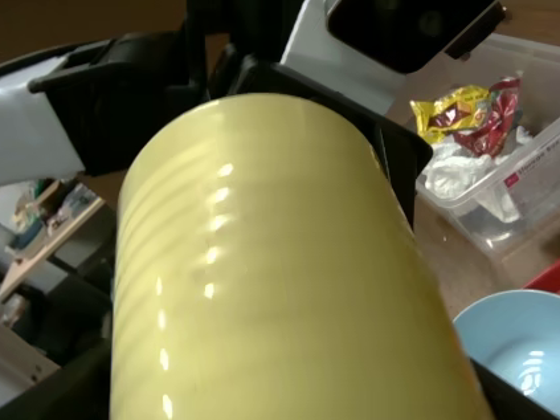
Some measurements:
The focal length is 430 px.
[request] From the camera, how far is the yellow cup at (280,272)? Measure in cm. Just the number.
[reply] 6.7
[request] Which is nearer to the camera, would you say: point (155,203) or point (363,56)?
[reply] point (155,203)
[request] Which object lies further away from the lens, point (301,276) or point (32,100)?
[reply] point (32,100)
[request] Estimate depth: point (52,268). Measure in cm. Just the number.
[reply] 251.0
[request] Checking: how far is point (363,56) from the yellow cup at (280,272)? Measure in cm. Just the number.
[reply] 11.1
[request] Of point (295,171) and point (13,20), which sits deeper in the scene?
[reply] point (13,20)
